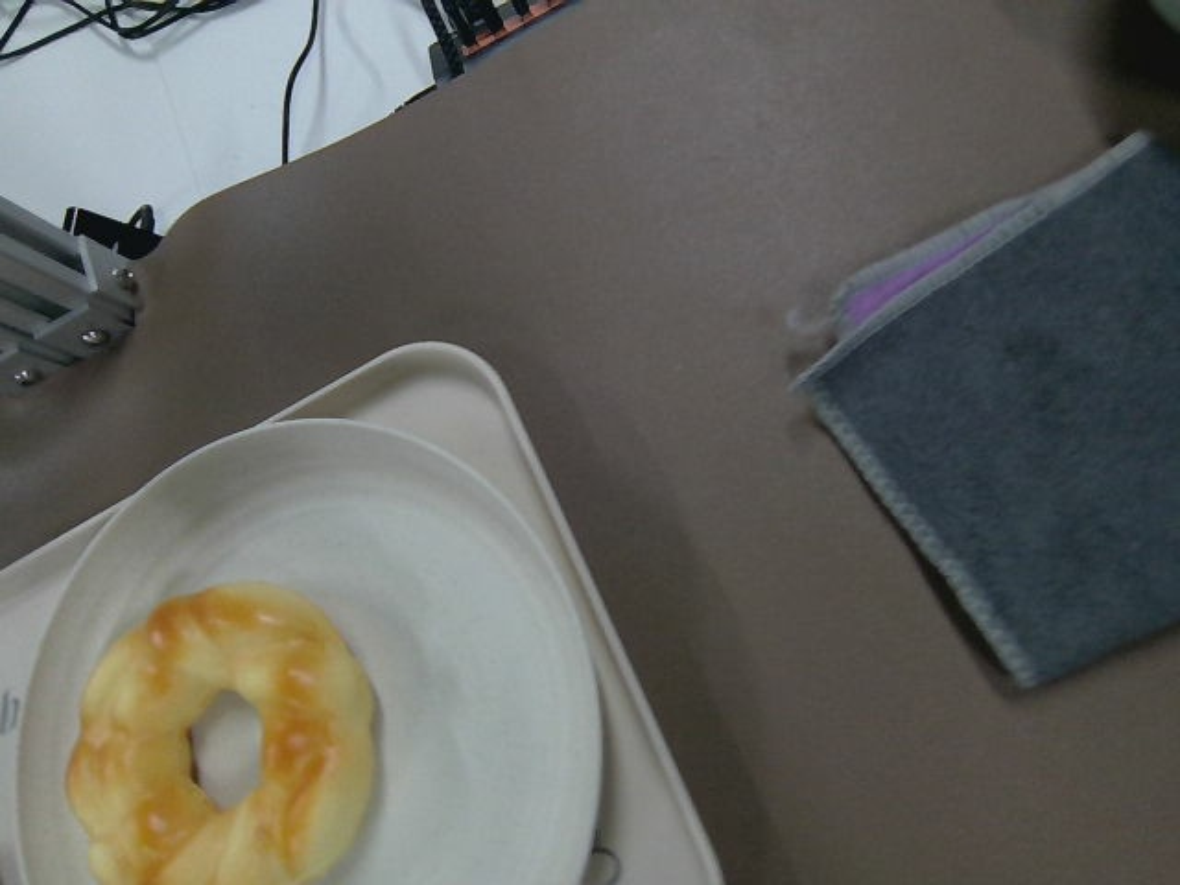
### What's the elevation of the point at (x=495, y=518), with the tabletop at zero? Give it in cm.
1.9 centimeters.

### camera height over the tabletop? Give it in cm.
26.7 centimeters.

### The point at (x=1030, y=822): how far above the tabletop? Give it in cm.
0.0 centimeters.

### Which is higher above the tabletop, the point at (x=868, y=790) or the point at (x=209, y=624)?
The point at (x=209, y=624).

